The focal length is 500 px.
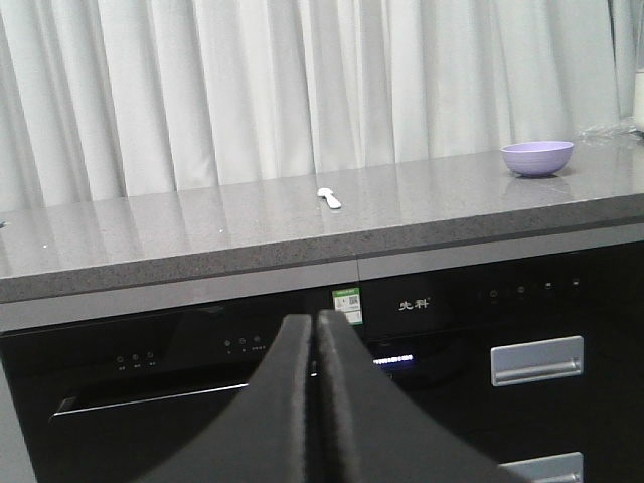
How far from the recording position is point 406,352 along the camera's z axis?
85.4 cm

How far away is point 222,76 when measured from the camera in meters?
1.333

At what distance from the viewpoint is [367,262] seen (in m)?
0.808

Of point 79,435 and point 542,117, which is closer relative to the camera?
point 79,435

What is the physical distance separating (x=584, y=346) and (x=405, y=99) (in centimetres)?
77.1

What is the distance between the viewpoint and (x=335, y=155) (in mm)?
1399

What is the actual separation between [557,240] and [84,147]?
119.5 centimetres

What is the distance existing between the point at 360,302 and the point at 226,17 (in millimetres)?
880

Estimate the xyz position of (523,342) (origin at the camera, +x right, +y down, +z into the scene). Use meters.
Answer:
(0.366, 0.213, 0.864)

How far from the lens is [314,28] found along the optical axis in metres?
1.307

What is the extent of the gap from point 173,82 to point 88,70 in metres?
0.231

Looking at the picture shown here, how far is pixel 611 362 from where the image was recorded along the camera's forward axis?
2.899 feet

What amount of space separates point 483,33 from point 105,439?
50.90 inches

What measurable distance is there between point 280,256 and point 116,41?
861mm

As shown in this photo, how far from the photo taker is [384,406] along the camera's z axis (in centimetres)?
7.8

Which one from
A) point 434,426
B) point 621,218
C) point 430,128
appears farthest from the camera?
point 430,128

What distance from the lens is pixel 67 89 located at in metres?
1.356

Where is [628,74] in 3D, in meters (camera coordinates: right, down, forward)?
(0.872, -0.398, 1.379)

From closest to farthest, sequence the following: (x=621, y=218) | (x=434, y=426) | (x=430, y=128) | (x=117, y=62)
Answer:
1. (x=434, y=426)
2. (x=621, y=218)
3. (x=117, y=62)
4. (x=430, y=128)

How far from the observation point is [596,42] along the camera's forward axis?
137.8 centimetres

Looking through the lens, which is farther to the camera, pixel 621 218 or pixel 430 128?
pixel 430 128

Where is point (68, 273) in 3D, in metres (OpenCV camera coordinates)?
(-0.375, 0.083, 0.773)
